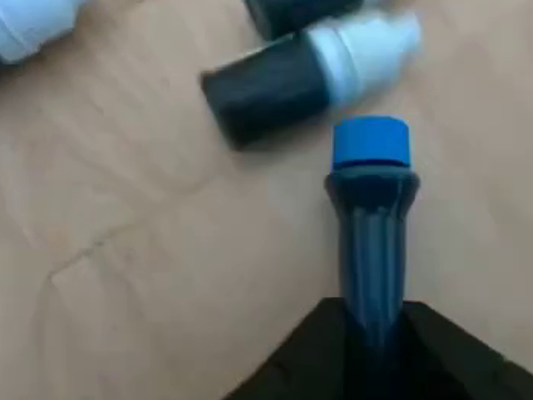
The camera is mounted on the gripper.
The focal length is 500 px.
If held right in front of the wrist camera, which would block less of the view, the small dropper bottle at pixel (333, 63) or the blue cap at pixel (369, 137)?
the blue cap
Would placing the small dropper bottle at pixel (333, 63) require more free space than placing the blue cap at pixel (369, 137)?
yes
